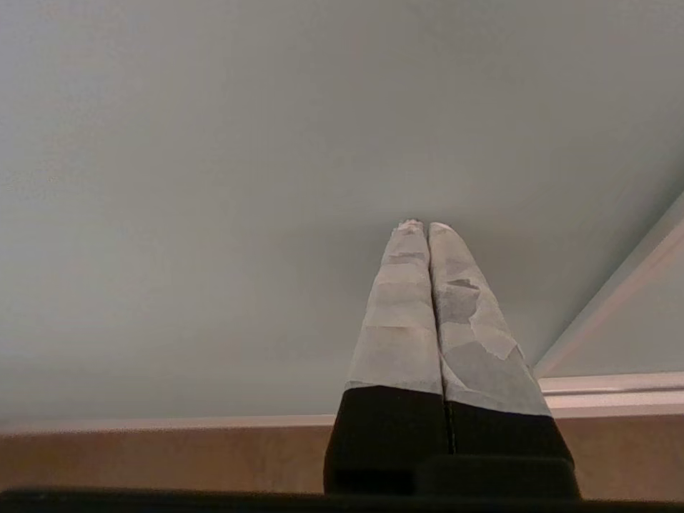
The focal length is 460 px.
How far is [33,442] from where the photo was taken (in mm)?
891

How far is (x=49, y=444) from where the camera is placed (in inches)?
34.95

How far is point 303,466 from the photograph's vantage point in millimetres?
784

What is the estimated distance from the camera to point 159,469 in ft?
2.743

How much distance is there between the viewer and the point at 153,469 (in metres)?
0.837

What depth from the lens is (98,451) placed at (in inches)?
34.54

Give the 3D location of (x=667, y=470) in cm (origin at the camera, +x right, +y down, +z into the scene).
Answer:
(49.1, 32.3, 64.9)

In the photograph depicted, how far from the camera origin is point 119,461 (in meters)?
0.860

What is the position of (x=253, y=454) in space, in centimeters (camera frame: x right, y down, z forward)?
(-15.1, 34.3, 81.2)

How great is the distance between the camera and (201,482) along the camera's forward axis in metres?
0.809

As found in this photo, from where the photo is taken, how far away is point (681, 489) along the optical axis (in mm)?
649
